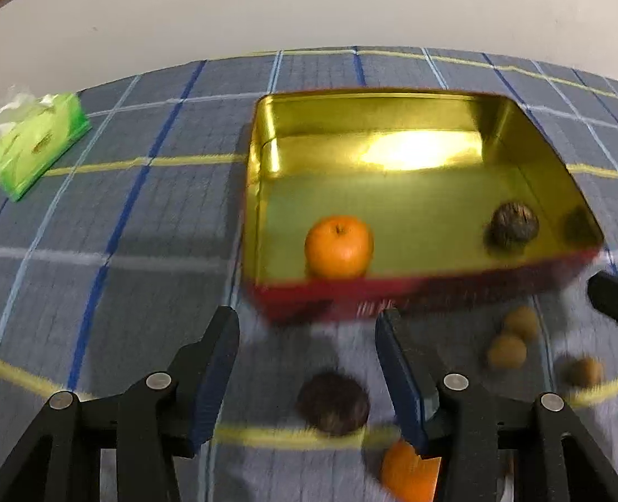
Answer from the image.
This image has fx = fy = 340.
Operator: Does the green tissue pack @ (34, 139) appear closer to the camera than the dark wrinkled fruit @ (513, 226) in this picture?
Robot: No.
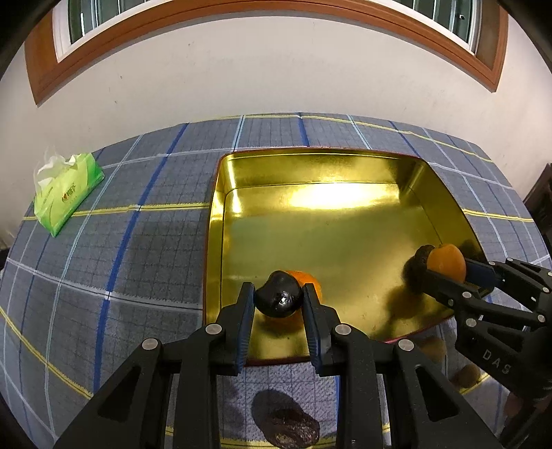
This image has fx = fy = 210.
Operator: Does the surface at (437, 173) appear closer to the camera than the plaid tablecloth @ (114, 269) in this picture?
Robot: No.
